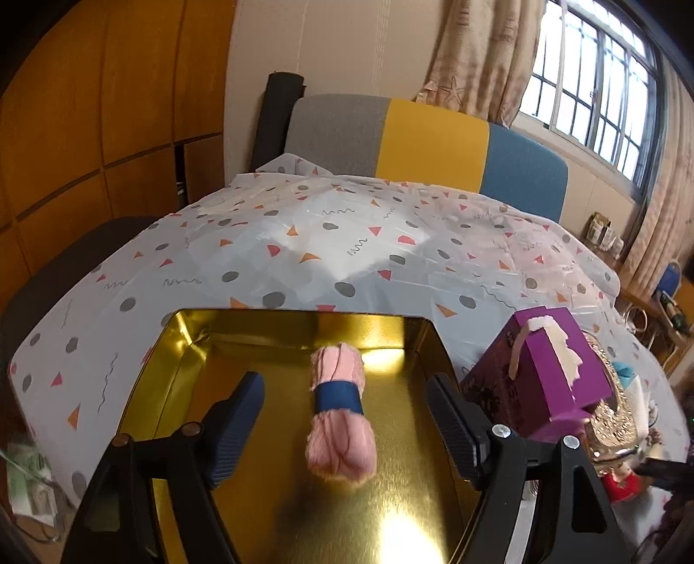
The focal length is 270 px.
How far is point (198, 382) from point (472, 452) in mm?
263

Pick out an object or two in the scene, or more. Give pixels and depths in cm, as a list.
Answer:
- pink yarn skein (341, 430): 17.6 cm
- open golden tin (269, 330): 27.8 cm
- purple box (542, 369): 14.3 cm

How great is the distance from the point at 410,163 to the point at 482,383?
849 millimetres

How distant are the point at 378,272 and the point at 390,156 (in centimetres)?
63.5

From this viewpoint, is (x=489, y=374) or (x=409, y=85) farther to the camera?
(x=409, y=85)

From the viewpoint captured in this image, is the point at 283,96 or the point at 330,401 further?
the point at 283,96

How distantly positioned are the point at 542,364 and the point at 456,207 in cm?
72.7

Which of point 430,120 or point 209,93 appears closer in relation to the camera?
point 430,120

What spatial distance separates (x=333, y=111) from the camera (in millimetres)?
826

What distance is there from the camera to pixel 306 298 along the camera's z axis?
0.347 meters

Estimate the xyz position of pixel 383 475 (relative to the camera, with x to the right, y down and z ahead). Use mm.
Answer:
(33, 145, 189)

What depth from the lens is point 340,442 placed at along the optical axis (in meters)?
0.169

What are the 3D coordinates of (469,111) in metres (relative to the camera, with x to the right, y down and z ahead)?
(0.518, -0.789, 0.796)

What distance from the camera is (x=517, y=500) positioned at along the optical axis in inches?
1.59

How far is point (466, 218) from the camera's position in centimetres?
71.6

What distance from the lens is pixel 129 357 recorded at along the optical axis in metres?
0.245

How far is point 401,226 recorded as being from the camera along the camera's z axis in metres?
0.549

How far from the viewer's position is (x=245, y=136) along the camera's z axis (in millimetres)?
1149
